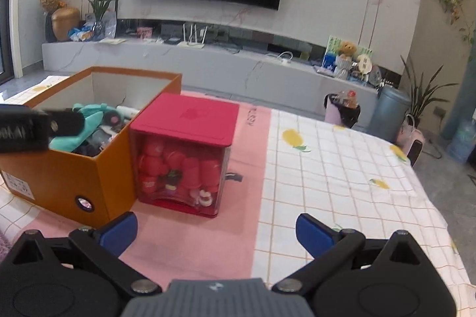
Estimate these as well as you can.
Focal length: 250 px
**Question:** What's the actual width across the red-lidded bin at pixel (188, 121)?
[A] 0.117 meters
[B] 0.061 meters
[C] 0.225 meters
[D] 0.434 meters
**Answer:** [A] 0.117 meters

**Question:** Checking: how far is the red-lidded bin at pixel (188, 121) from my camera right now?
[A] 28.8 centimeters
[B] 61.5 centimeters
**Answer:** [A] 28.8 centimeters

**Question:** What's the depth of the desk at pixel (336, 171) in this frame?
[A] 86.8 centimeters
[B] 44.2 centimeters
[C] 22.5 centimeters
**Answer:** [B] 44.2 centimeters

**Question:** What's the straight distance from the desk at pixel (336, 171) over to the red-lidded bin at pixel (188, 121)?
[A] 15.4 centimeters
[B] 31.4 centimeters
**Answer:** [B] 31.4 centimeters

